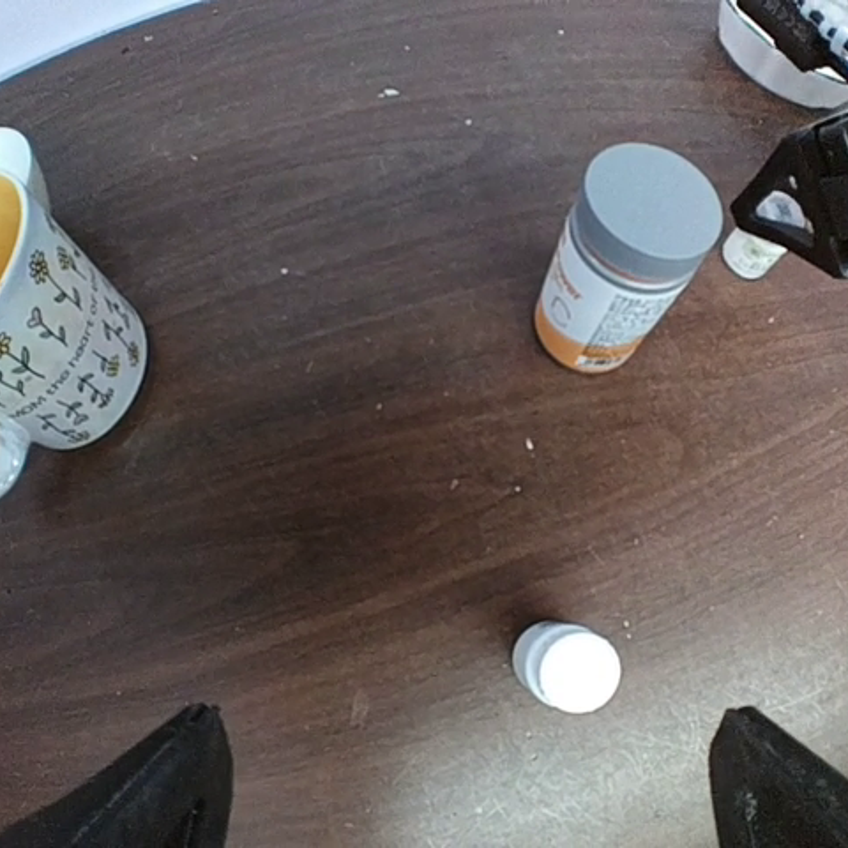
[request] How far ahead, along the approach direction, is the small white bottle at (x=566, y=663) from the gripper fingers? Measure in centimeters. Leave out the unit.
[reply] 8
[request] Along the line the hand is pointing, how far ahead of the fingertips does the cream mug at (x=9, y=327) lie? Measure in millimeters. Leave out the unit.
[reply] 101
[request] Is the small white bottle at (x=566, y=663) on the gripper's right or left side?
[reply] right
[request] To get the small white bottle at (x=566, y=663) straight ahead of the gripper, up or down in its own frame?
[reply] down
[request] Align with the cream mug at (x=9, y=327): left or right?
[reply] left
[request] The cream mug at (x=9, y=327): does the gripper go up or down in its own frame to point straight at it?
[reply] up
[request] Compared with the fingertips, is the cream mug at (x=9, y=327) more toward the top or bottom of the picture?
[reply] top
